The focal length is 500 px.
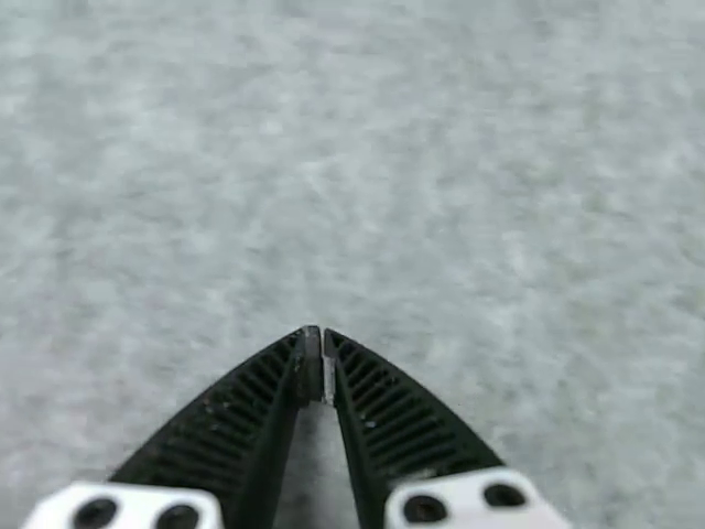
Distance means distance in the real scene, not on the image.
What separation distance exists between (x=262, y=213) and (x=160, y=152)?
0.03m

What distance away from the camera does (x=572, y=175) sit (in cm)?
14.0

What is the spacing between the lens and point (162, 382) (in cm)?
13.0

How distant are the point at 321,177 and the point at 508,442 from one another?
0.09 metres

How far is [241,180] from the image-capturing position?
0.444 feet

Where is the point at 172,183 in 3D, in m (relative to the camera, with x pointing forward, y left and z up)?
(0.134, 0.044, 0.020)

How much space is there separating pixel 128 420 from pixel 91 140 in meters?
0.07

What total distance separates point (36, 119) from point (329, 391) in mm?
105

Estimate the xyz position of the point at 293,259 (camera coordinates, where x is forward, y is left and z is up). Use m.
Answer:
(0.134, 0.012, -0.001)

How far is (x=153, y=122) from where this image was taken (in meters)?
0.14

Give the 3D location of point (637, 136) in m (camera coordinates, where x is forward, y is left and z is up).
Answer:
(0.142, -0.084, 0.034)

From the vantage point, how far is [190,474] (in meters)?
0.08

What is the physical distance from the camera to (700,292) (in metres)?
0.14

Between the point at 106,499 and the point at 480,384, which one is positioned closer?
the point at 106,499

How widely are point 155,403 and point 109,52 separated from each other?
95 mm

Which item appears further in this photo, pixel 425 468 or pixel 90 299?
pixel 90 299

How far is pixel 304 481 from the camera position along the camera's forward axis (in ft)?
0.42

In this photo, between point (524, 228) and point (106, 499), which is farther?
point (524, 228)

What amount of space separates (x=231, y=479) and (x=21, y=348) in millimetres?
82

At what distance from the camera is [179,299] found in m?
0.13

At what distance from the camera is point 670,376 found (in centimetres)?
13.6
